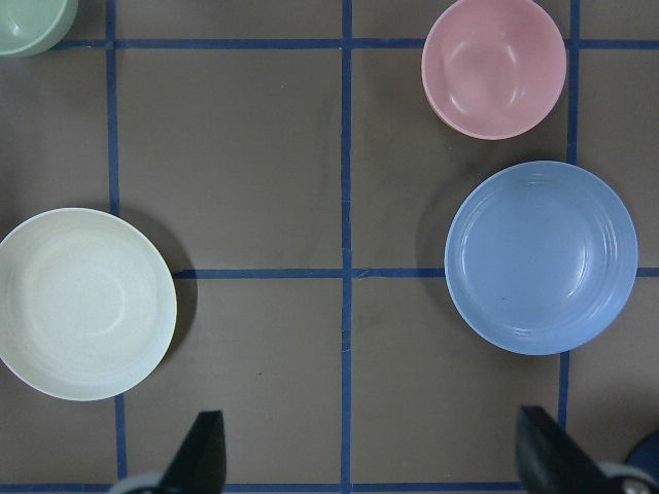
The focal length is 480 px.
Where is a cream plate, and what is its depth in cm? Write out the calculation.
Location: (83, 304)
Edge pixels: (89, 209), (89, 400)
Apparent size = 400 − 209 = 191 px
True size ≈ 19.9 cm
Depth = focal length × true size / apparent size = 480 × 19.9 / 191 = 50.0 cm
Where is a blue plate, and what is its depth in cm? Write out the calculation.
Location: (543, 256)
Edge pixels: (446, 277), (636, 239)
Apparent size = √((636 − 446)² + (277 − 239)²) = 194 px
True size ≈ 19.7 cm
Depth = focal length × true size / apparent size = 480 × 19.7 / 194 = 48.7 cm
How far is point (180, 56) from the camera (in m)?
0.498
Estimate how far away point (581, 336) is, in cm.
50.6
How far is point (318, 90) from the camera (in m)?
0.501
